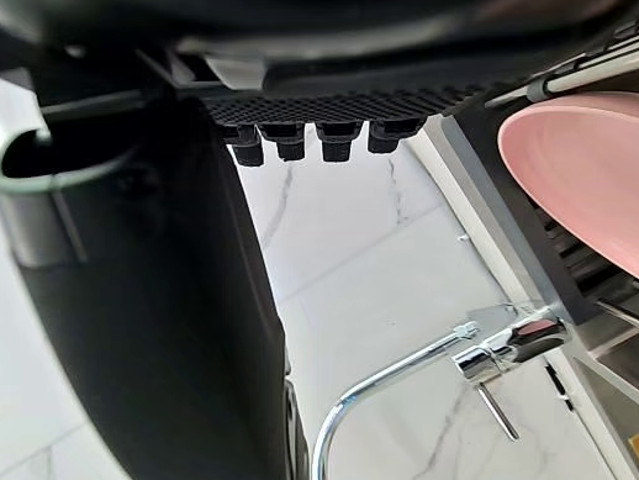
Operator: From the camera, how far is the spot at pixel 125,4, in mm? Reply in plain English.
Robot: The spot at pixel 125,4 is at a depth of 41 mm.
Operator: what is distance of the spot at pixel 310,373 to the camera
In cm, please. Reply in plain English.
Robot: From the lens, the spot at pixel 310,373 is about 49.9 cm away.
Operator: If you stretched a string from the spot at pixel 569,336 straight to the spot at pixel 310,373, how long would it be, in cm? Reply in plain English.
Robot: The distance of the spot at pixel 569,336 from the spot at pixel 310,373 is about 29.5 cm.
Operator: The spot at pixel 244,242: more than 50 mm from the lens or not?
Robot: yes
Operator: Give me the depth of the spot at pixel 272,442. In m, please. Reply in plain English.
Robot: The estimated depth of the spot at pixel 272,442 from the camera is 0.069 m.
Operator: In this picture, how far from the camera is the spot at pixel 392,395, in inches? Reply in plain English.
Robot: From the lens, the spot at pixel 392,395 is about 19.8 in away.
